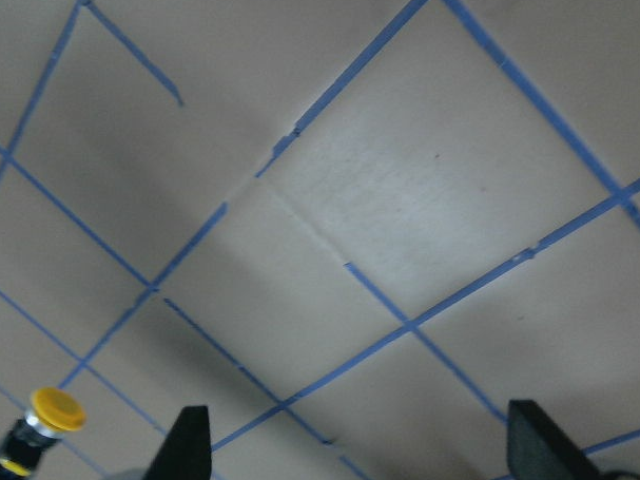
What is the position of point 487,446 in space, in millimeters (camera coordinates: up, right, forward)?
(-255, 207, 607)

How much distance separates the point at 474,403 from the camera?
58.0cm

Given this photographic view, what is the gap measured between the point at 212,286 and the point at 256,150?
19.8cm

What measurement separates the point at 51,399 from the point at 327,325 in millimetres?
294

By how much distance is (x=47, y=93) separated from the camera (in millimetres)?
547

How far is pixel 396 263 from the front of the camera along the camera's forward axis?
20.48 inches

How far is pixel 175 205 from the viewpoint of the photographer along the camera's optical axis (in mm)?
569

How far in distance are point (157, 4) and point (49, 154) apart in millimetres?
245

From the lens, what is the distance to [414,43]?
41.4cm

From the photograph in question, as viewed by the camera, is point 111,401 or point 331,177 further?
point 111,401

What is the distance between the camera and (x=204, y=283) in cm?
61.4

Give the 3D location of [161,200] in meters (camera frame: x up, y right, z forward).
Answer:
(0.046, -0.185, 0.573)

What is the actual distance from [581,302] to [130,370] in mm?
621

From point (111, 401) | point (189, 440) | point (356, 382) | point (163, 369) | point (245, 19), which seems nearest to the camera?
point (189, 440)

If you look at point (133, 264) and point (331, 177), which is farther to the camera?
point (133, 264)

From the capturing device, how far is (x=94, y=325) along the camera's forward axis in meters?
0.72

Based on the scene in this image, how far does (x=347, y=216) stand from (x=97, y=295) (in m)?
0.40

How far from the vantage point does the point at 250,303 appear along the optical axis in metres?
0.61

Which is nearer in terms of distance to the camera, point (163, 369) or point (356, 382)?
point (356, 382)

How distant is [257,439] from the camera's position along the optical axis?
2.403 feet

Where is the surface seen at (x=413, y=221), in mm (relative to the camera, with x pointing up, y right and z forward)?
(19, 94, 491)

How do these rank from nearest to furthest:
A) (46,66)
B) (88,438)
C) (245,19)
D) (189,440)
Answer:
(189,440) → (245,19) → (46,66) → (88,438)

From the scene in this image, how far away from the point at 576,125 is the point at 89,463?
98.0cm
